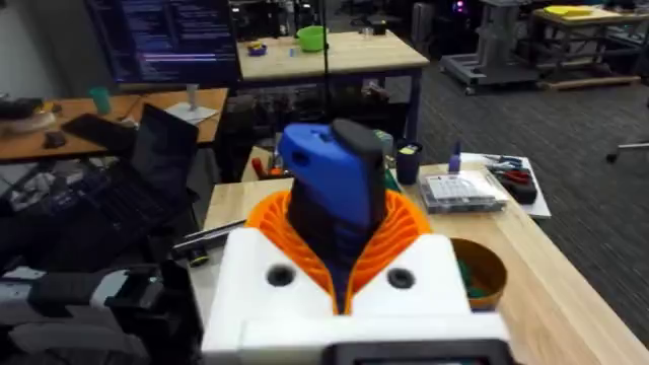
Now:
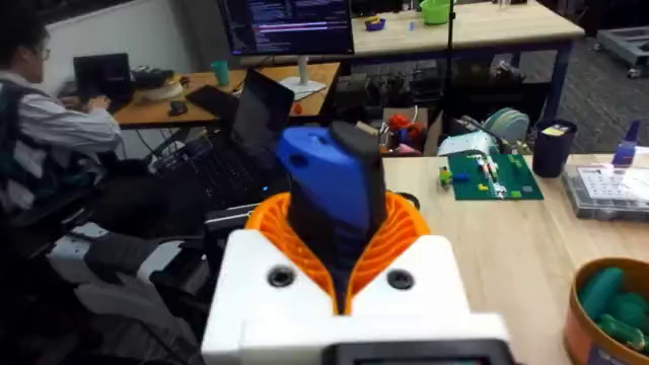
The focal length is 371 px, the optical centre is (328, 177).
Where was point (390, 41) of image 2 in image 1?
[273, 66]
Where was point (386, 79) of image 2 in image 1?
[272, 99]
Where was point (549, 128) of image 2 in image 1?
[404, 148]
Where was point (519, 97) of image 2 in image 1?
[387, 116]
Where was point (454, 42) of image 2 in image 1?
[330, 69]
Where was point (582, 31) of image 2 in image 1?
[428, 61]
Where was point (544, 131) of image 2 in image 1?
[400, 150]
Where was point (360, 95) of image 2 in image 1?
[248, 116]
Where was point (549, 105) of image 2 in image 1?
[410, 122]
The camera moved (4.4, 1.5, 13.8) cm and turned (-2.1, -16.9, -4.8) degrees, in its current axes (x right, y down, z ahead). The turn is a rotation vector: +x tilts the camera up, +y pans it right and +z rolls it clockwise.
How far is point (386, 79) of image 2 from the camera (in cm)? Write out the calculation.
Same point in image 1: (272, 99)
Lens distortion: small
With the camera's turn undone = (272, 99) rotated by (2.1, 16.9, 4.8) degrees = (390, 85)
Disparity in y = 85 − 79 = 6 px, too small to triangulate
Estimated depth ≈ 289.5 cm
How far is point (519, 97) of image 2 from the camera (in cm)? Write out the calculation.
Same point in image 1: (387, 116)
Lens distortion: small
With the camera's turn undone = (387, 116) rotated by (2.1, 16.9, 4.8) degrees = (516, 106)
Disparity in y = 106 − 97 = 9 px, too small to triangulate
Estimated depth ≈ 210.3 cm
